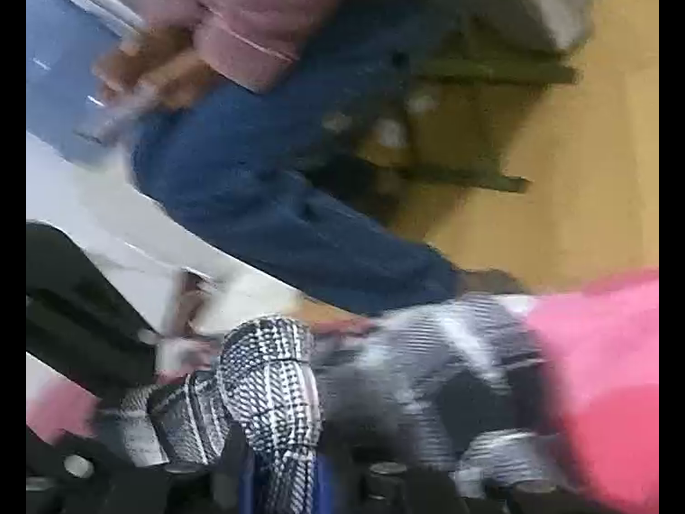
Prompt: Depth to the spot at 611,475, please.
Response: 20.0 cm

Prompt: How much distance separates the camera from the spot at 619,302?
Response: 24.2 cm

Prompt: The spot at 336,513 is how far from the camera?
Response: 9.9 cm

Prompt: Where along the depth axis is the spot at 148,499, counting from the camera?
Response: 8.6 cm

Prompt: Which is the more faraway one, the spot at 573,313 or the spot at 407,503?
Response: the spot at 573,313

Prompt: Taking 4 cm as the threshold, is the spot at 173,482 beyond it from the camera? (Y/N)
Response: Y

